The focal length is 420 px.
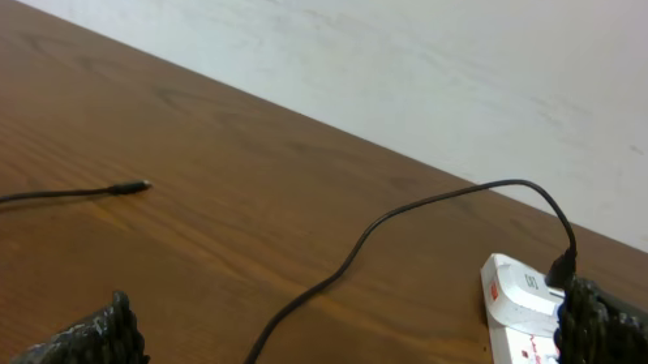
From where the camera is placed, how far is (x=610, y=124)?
53.6 centimetres

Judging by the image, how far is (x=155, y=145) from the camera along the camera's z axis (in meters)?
0.453

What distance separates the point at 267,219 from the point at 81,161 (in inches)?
7.08

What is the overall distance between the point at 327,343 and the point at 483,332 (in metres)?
0.143

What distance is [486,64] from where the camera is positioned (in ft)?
1.777

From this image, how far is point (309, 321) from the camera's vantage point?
315mm

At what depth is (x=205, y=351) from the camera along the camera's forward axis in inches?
10.65

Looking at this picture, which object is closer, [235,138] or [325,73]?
[235,138]

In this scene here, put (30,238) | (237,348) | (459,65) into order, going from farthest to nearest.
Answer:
(459,65)
(30,238)
(237,348)

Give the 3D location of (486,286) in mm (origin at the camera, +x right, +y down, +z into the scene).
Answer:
(148, 94, 377)

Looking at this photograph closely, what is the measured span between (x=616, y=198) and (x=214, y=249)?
54.9 cm

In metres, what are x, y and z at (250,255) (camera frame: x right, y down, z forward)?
(-0.061, 0.061, 0.356)

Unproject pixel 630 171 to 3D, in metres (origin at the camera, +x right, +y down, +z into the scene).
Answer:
(0.416, -0.014, 0.554)

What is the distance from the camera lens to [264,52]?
0.606 m

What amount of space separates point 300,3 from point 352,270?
37.3 cm

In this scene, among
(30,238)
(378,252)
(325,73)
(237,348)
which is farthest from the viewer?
(325,73)

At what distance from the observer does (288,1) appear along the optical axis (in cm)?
56.6

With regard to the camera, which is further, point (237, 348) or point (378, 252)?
point (378, 252)

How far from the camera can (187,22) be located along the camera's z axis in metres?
0.615

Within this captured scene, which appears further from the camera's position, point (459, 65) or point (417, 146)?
point (417, 146)

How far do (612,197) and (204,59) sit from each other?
2.035 feet

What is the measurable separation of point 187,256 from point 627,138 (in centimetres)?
55.9

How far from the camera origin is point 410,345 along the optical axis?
0.322m
